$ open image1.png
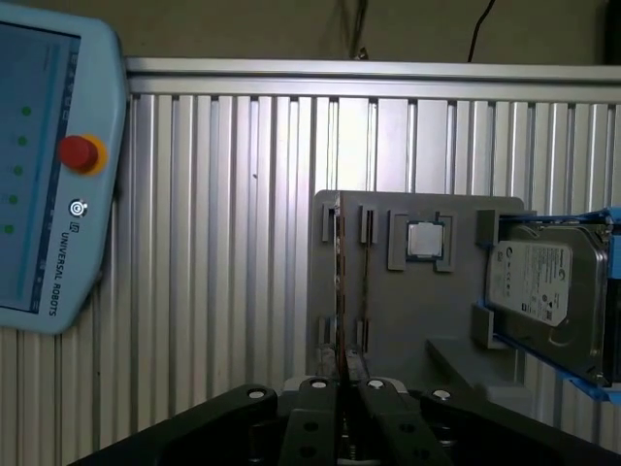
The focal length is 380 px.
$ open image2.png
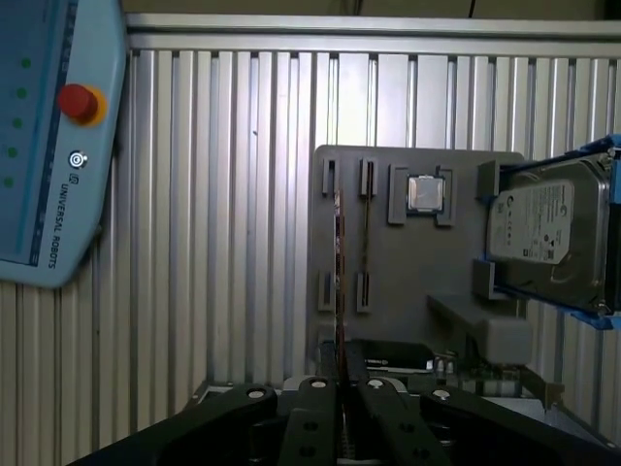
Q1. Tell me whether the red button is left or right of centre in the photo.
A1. left

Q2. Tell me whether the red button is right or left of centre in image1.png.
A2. left

